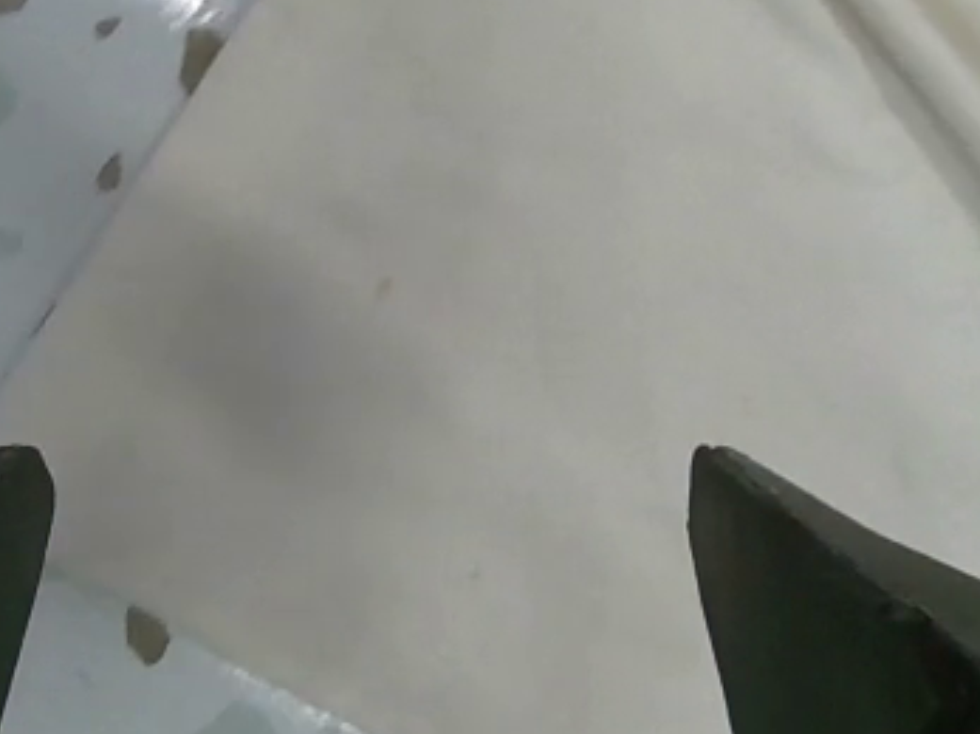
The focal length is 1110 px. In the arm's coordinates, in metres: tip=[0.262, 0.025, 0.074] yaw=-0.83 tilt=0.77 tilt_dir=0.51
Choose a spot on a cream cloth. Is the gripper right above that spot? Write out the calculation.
Cream cloth: pixel (667, 114)
Going straight down, the gripper lands at: (304, 384)
Offset right in the picture ~ 0.075 m
Offset up in the picture ~ 0.054 m
Picture right, in the arm's axes = (cos(yaw), sin(yaw)) = (cos(-0.83), sin(-0.83)) = (0.675, -0.738)
Picture up, in the arm's axes = (-sin(yaw), cos(yaw)) = (0.738, 0.675)
Move = offset right * picture right + offset up * picture up = 0.075 * (0.675, -0.738) + 0.054 * (0.738, 0.675) = (0.090, -0.019) m
Goal = tip + move = (0.262, 0.025) + (0.090, -0.019) = (0.352, 0.006) m
Distance to move = sqrt(0.090**2 + (-0.019)**2) = 0.092 m
Lined up (within 0.02 m)? 0.092 >= 0.02, so no
